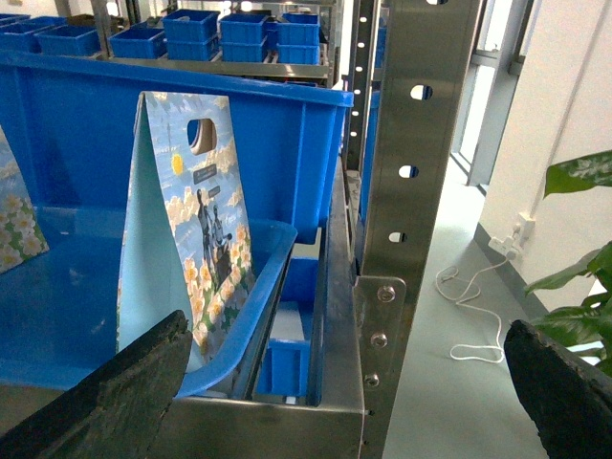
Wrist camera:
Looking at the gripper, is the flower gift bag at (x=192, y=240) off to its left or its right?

left

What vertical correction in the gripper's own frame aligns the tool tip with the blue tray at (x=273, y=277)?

down 99 mm

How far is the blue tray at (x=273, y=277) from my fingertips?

about 189 mm

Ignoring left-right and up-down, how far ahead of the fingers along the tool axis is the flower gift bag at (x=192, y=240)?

about 108 mm

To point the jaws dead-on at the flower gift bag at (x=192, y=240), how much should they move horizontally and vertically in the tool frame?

left 79 mm, down 39 mm

